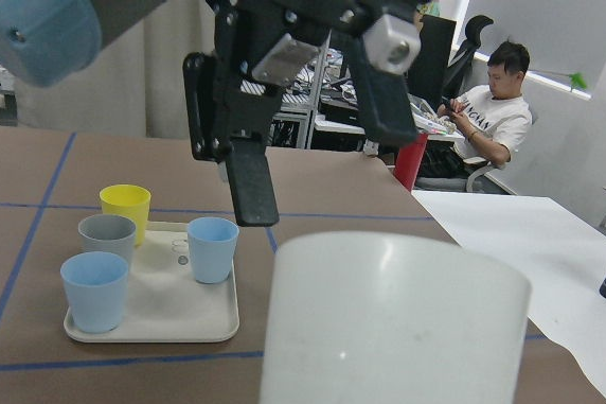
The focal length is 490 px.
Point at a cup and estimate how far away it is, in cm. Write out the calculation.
Pixel: (94, 276)
Endpoints: (94, 251), (94, 332)
Size in pixels = 332 - 251 = 81 px
Real size ≈ 10.3 cm
Distance = focal length * real size / size in pixels = 490 * 10.3 / 81 = 62.3 cm
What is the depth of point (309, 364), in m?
0.112
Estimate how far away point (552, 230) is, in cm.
145.1
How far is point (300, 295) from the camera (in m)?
0.116
